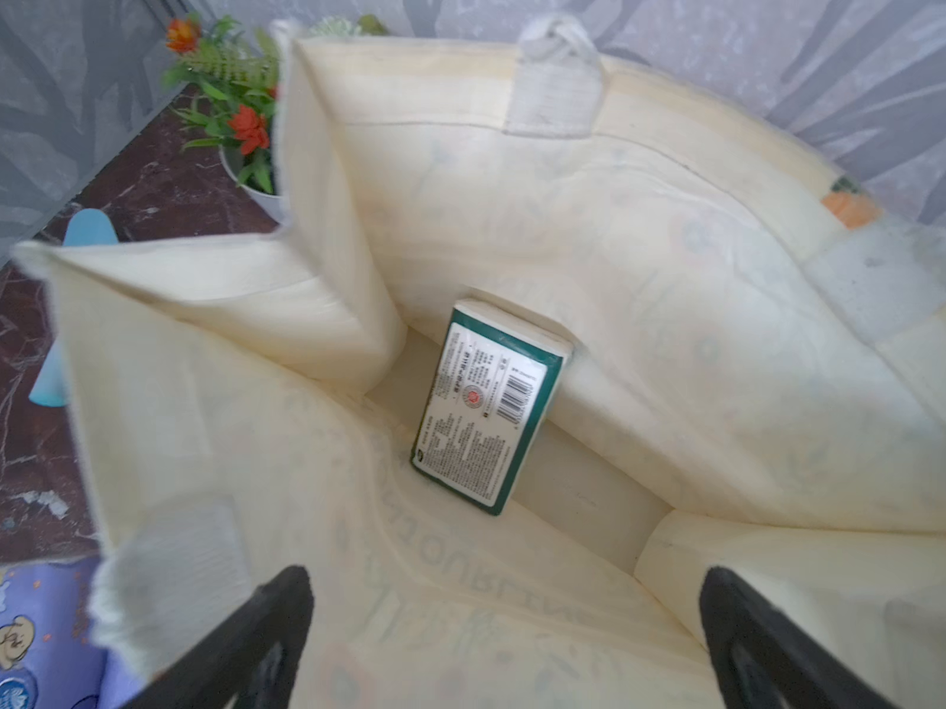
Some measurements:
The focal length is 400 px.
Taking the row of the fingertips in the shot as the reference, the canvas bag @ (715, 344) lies above it.
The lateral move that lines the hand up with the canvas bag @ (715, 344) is 110 mm right.
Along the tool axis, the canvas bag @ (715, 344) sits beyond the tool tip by 128 mm.
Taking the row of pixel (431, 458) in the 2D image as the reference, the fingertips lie below it.
